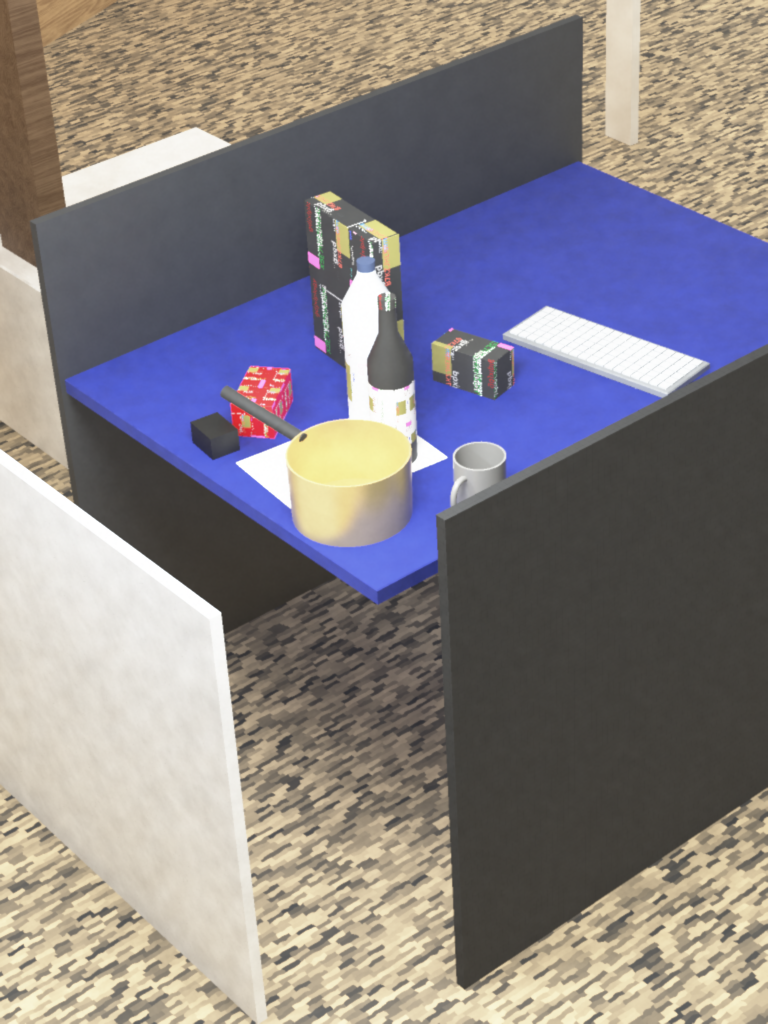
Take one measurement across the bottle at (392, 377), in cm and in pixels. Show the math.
True size ≈ 7.4 cm
Opposite edges: (367, 379), (413, 377)
Size in the image = √((413 − 367)² + (379 − 377)²) = 46 px
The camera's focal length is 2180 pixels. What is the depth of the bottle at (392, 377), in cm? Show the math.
Distance = focal length × true size / size in the image = 2180 × 7.4 / 46 = 350.7 cm
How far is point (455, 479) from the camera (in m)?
3.437
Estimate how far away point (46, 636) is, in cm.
360.6
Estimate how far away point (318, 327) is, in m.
3.906
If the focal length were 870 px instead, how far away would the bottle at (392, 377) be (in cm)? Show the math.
Distance = focal length × true size / size in the image = 870 × 7.4 / 46 = 140.0 cm
